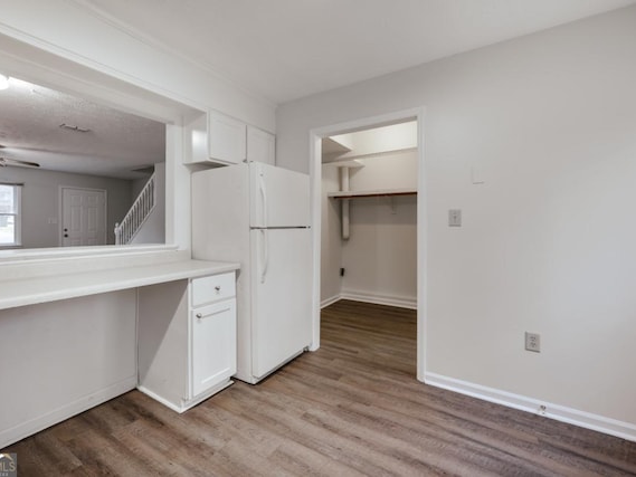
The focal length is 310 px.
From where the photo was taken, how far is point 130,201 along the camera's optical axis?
804cm

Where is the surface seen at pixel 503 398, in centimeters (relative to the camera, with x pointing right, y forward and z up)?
(121, 211, -105)

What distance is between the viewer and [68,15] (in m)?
1.56

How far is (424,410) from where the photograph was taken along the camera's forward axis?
200 centimetres

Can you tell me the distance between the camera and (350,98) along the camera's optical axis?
2.66 m

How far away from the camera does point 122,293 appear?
2.09 meters

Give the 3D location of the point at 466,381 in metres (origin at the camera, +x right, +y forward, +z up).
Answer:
(1.03, 2.23, -1.00)

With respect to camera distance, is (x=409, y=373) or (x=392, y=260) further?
(x=392, y=260)

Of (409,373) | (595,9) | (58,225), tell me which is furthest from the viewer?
(58,225)

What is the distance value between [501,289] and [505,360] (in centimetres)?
46

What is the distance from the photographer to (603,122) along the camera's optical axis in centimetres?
185

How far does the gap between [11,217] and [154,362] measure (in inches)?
258

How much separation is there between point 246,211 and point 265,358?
3.60 ft

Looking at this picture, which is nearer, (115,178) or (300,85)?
(300,85)

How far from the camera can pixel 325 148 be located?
3.94 meters

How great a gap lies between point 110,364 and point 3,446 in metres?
0.59

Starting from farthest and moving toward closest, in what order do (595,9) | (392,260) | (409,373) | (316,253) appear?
(392,260) > (316,253) > (409,373) > (595,9)

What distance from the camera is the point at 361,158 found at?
14.2ft

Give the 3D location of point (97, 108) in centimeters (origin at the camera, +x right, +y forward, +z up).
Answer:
(-229, 311, 134)

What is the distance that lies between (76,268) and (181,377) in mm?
918

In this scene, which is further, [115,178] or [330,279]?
[115,178]

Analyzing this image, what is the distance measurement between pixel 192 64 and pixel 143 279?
162 centimetres

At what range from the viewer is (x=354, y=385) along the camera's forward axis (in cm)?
228
